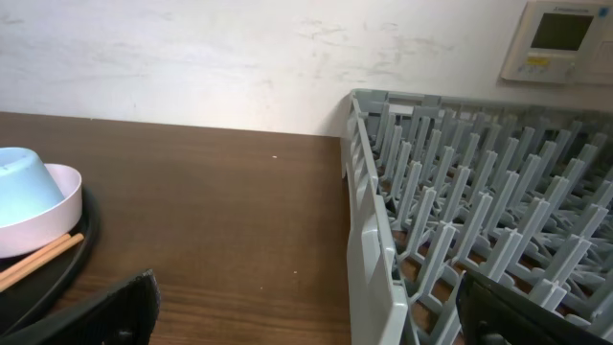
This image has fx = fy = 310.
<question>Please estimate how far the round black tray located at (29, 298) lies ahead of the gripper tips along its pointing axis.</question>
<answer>I'd say 12.7 cm.</answer>
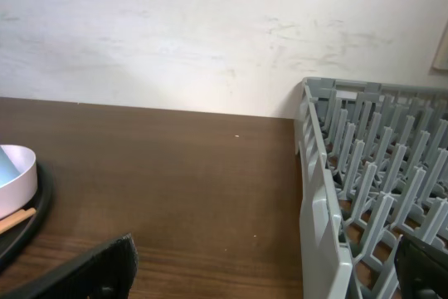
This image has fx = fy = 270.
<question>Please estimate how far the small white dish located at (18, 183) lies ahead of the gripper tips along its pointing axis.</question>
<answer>I'd say 18.2 cm.</answer>
